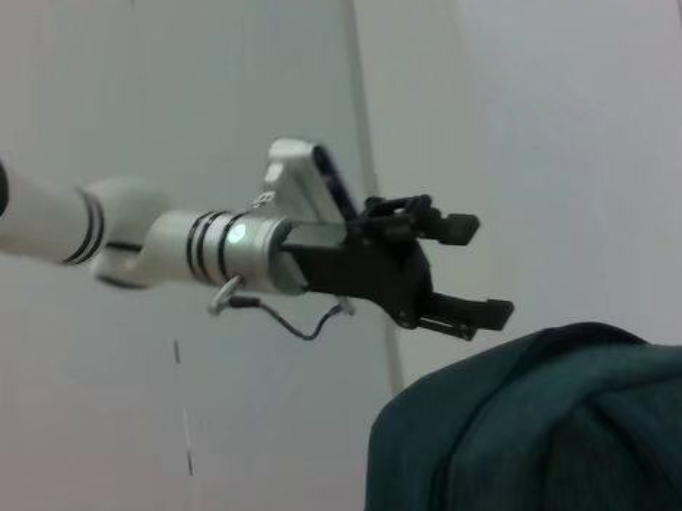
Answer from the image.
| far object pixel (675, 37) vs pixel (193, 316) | pixel (193, 316) |
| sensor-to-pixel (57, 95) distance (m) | 1.46 |
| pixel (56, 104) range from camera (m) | 1.46 |
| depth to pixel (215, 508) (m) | 1.40 |
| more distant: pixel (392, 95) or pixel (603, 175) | pixel (392, 95) |
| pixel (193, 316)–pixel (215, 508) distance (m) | 0.31 |
